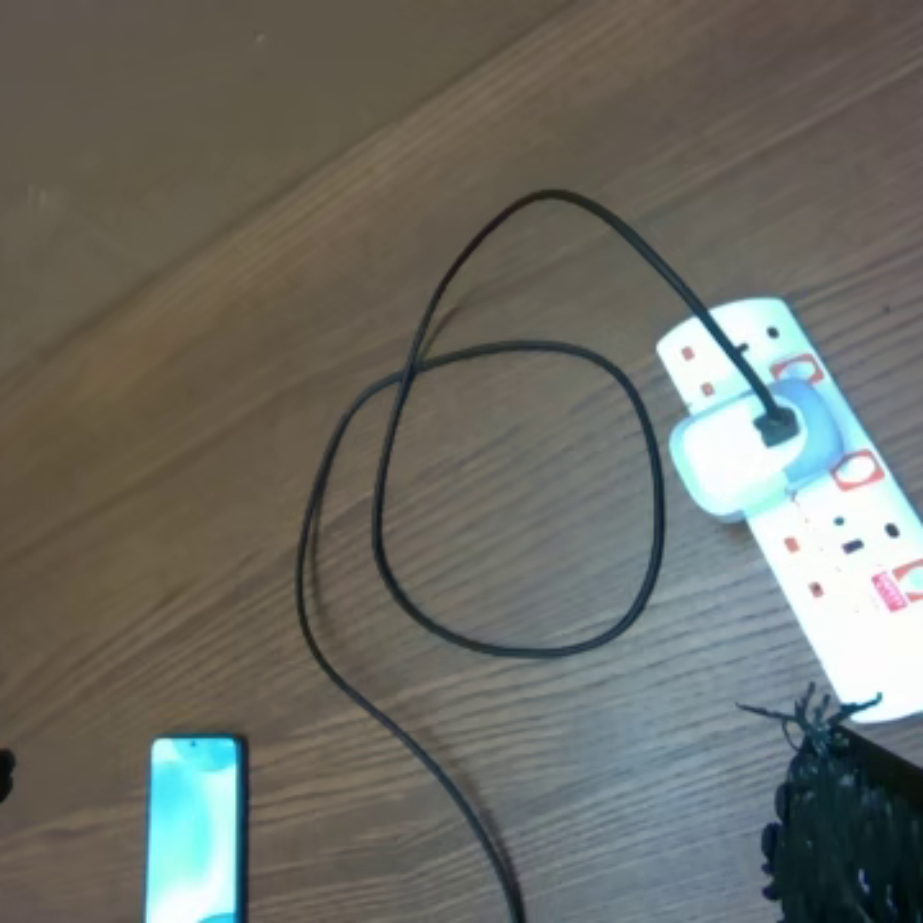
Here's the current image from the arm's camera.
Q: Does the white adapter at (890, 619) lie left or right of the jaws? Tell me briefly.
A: Right, I think.
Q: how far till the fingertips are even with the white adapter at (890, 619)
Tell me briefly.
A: Roughly 22.6 centimeters ahead of the tips.
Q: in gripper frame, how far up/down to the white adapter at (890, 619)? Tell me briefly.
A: It's 14.1 centimeters down in the gripper's frame.
